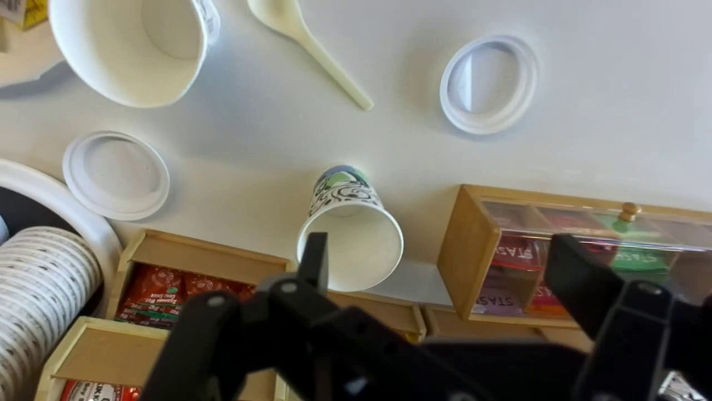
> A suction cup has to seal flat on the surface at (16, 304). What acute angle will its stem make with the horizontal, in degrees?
1°
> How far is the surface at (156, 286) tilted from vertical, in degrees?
27°
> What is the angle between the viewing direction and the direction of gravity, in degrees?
29°
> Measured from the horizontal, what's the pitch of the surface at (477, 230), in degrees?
90°
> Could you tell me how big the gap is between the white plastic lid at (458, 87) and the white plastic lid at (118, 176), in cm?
27.3 centimetres
